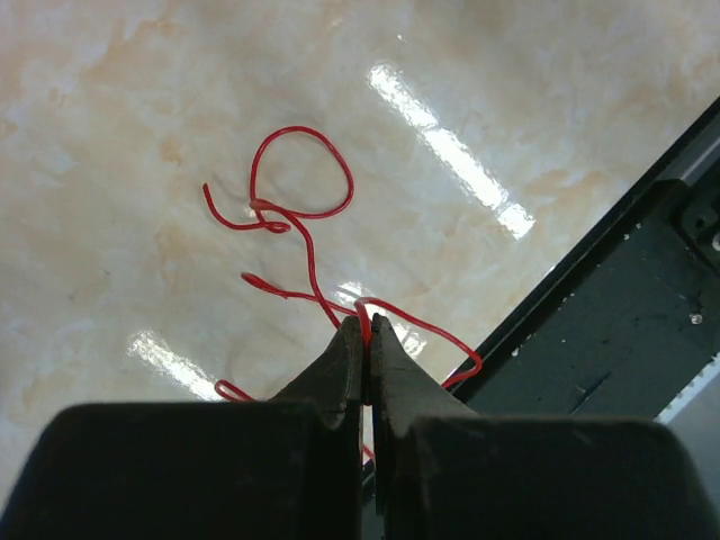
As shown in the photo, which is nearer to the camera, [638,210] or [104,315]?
[104,315]

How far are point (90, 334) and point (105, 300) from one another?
0.021 meters

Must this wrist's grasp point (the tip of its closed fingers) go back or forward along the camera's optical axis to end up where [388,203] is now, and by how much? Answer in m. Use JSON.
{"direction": "forward", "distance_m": 0.102}

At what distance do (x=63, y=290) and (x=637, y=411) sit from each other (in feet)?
1.202

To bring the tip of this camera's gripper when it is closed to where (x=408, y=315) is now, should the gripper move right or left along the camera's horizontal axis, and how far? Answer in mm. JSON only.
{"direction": "right", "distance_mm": 25}

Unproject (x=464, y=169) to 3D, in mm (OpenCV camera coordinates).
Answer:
(57, -59, 255)

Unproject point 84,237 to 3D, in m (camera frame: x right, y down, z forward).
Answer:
(-0.148, -0.017, 0.230)

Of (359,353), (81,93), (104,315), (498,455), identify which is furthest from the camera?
(104,315)

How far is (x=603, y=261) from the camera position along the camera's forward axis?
0.279 metres

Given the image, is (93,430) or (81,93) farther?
(81,93)

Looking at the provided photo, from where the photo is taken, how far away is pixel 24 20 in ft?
0.677

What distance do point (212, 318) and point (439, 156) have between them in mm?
159

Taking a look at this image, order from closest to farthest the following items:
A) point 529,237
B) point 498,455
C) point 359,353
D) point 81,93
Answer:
point 498,455 < point 359,353 < point 81,93 < point 529,237

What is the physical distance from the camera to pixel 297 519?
0.116 ft

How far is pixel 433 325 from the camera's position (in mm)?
271

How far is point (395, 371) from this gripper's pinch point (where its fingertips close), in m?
0.055

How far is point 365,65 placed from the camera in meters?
0.235

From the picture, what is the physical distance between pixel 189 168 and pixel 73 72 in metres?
0.069

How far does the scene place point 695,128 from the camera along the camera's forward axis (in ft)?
0.894

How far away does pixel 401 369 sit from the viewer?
96 mm

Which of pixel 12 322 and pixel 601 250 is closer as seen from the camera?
pixel 12 322

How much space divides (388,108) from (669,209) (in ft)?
0.630

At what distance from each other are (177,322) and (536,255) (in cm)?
21.7

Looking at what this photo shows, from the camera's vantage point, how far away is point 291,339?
0.848 ft

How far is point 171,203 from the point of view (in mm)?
233

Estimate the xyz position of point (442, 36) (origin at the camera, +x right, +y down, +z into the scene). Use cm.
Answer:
(4.2, -12.8, 23.8)

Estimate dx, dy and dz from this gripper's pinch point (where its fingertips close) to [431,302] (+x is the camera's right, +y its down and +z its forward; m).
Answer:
(0.039, 0.000, 0.119)
